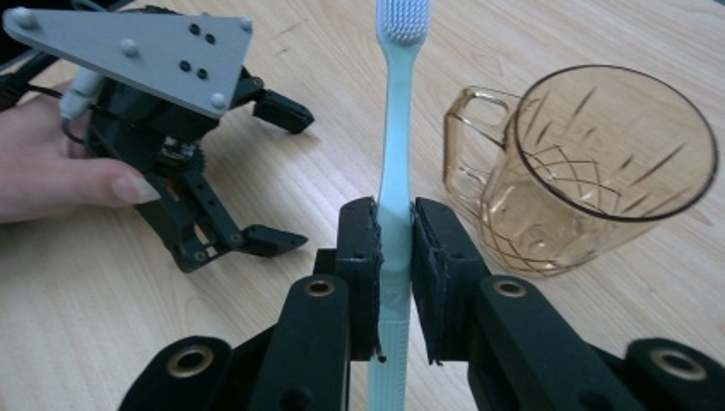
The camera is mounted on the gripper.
Prompt: What distance separates the pale blue toothbrush seen at (394, 129) from the camera? Measure in centimetres. Format: JSON
Response: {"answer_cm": 10.4}

Prompt: What's the distance from my viewpoint to point (655, 271)? Measure in centimetres. Format: JSON
Response: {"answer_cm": 22.2}

Prompt: What's the camera-distance offset of point (720, 125) beyond point (195, 28)? Measure in centimetres. Format: JSON
Response: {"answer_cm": 9.9}

